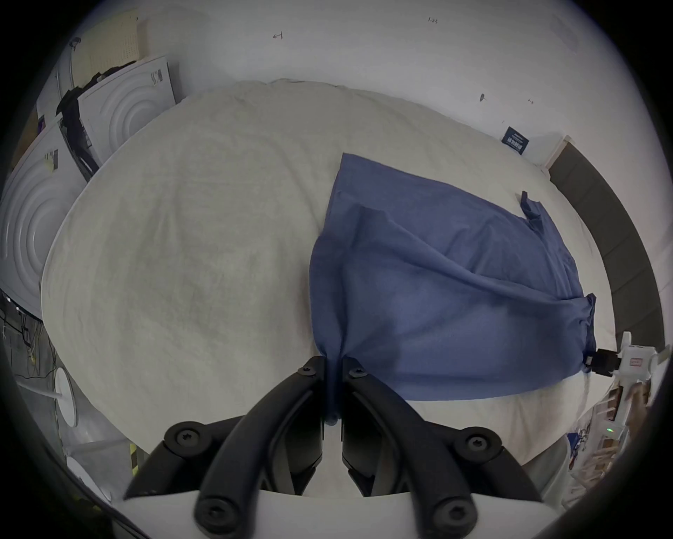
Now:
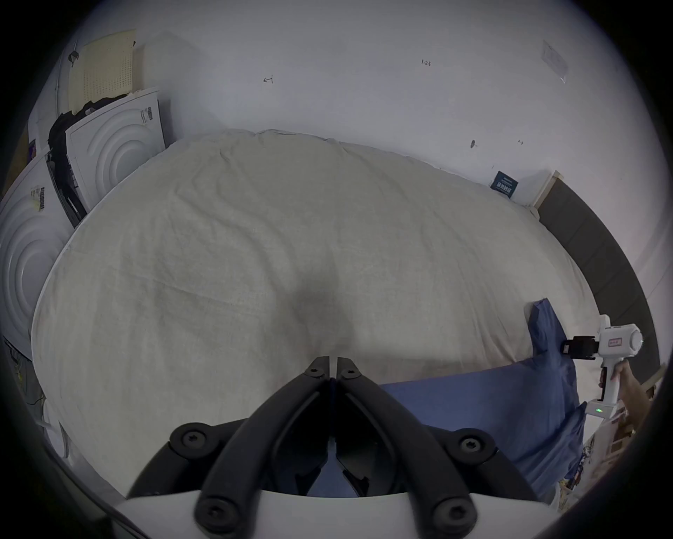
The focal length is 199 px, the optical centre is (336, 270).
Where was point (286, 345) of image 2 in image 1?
[298, 205]
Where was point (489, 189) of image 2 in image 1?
[500, 143]
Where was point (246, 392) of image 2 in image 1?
[255, 244]
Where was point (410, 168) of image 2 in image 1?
[419, 111]
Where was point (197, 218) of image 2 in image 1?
[218, 135]
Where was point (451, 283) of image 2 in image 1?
[456, 187]
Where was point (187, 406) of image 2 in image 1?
[191, 266]
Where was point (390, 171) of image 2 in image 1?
[398, 109]
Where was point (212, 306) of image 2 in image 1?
[231, 184]
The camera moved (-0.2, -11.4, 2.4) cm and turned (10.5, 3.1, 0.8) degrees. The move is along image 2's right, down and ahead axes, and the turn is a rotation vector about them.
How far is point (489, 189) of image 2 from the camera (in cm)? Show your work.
Same point in image 1: (500, 143)
Lens distortion: too large to triangulate
Depth by eye ≈ 75.8 cm
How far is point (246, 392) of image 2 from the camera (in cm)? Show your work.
Same point in image 1: (255, 244)
Lens distortion: too large to triangulate
Depth by eye ≈ 16.5 cm
